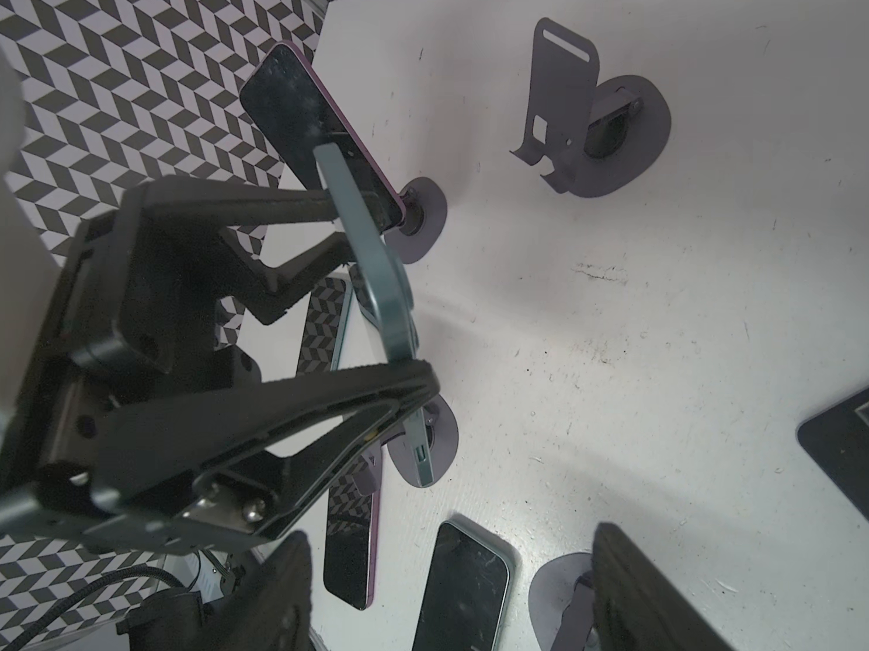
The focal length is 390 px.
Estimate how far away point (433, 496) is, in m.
0.344
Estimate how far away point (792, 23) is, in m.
0.242
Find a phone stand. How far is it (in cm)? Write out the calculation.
Position in the image: (602, 133)
Edge pixels: (530, 87), (648, 166)
Apparent size = √((648 - 530)² + (166 - 87)²) = 142 px
Physical size ≈ 10.1 cm
Depth = focal length · physical size / apparent size = 390 · 10.1 / 142 = 27.7 cm
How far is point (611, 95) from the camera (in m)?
0.283
